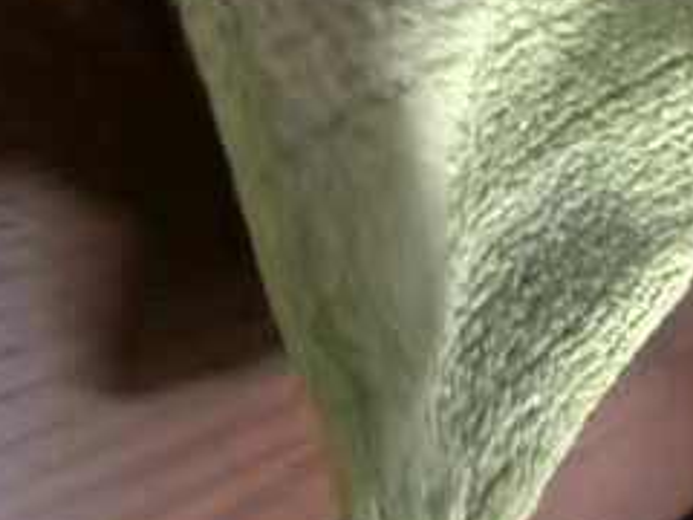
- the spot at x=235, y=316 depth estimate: 13.5 centimetres
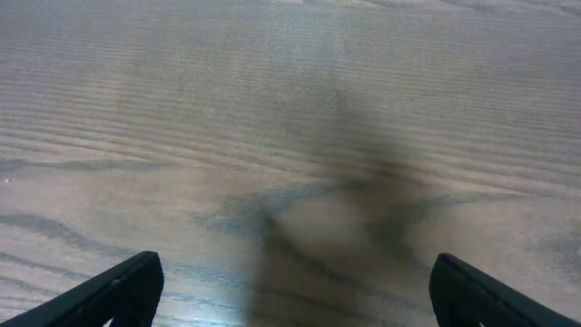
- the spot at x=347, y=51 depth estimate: 25.5 centimetres
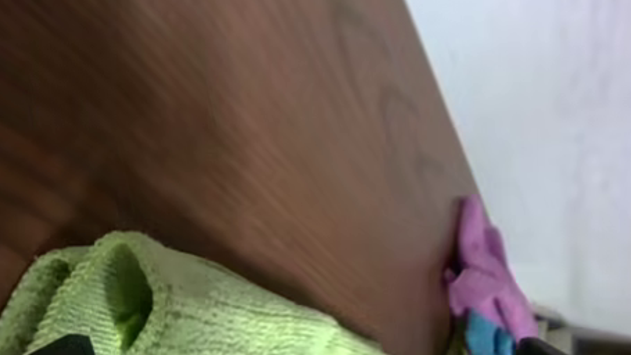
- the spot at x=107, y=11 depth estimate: 15.8 centimetres
